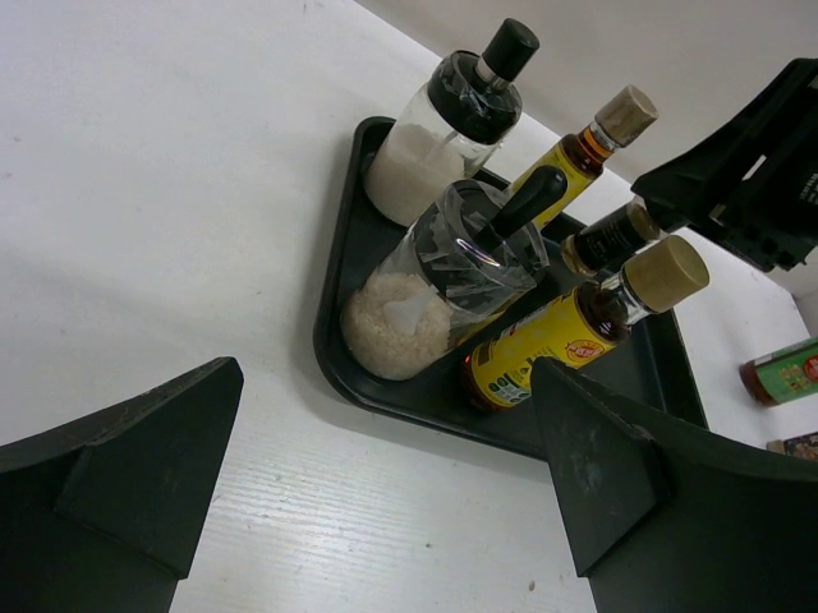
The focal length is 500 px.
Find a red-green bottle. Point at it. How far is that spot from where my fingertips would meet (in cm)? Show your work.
Where the fingertips would meet: pixel (383, 369), depth ≈ 14.9 cm
Red-green bottle: pixel (780, 373), depth ≈ 50.5 cm
Ahead = object depth − fingertip depth = 50.5 − 14.9 = 35.6 cm
Right of the fingertips ≈ 39.5 cm
Down from the fingertips ≈ 4.5 cm
Total distance = √(ahead² + right² + down²) = √(35.6² + 39.5² + 4.5²) = 53.4 cm
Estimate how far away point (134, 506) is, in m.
0.09
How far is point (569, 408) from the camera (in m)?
0.12
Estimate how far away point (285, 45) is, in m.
0.40
